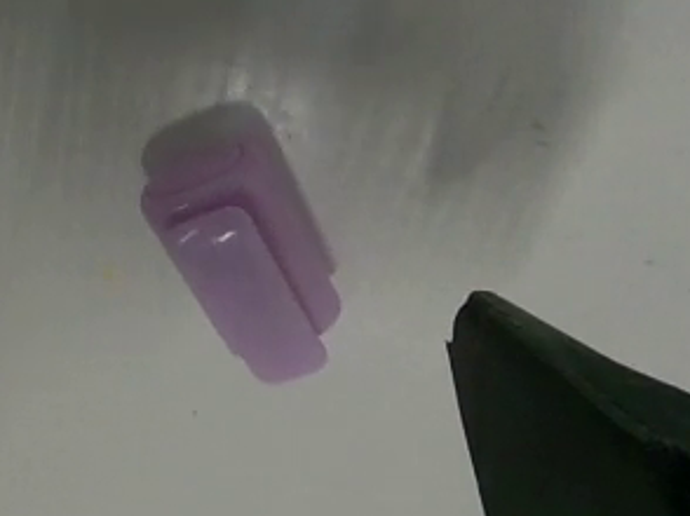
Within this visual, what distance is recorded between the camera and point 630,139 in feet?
0.548

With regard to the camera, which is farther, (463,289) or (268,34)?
(463,289)

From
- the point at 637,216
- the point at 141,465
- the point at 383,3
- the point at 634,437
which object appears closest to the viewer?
the point at 634,437

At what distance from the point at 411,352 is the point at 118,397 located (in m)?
0.063

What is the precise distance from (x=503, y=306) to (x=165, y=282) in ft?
0.223

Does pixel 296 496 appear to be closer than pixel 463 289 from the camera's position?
No

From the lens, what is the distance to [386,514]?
9.01 inches

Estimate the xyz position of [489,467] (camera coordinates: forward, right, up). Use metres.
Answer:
(0.137, 0.020, -0.029)

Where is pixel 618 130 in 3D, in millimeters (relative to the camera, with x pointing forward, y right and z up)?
(166, 47, 22)

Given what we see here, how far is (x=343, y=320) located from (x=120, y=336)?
45 mm

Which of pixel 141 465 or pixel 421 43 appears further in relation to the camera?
pixel 141 465

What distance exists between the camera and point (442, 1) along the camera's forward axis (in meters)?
0.147

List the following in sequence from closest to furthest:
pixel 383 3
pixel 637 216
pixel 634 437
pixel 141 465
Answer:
pixel 634 437, pixel 383 3, pixel 637 216, pixel 141 465

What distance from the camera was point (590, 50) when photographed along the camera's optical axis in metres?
0.155

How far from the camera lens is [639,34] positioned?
154mm

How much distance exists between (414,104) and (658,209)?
0.052m

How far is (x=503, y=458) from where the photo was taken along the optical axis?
0.131m

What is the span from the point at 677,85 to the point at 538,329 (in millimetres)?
58

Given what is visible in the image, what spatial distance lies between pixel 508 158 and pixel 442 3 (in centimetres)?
3.3

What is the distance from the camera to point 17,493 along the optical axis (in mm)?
215

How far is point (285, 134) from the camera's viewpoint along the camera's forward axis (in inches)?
6.27

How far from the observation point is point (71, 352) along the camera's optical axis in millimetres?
188

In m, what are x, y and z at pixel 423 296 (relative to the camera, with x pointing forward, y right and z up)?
(0.186, 0.015, -0.007)
